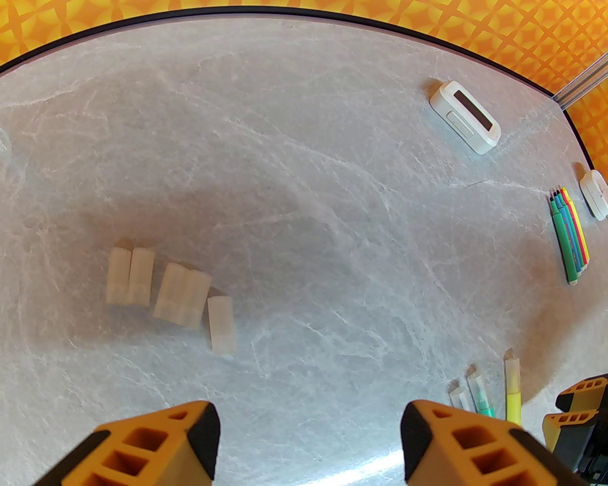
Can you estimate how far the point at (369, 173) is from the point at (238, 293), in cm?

14.5cm

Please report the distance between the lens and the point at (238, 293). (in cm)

20.6cm

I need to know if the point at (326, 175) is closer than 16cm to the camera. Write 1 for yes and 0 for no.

0

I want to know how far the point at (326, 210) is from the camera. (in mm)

238mm

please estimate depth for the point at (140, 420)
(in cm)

6.8cm

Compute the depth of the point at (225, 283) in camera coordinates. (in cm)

20.6cm

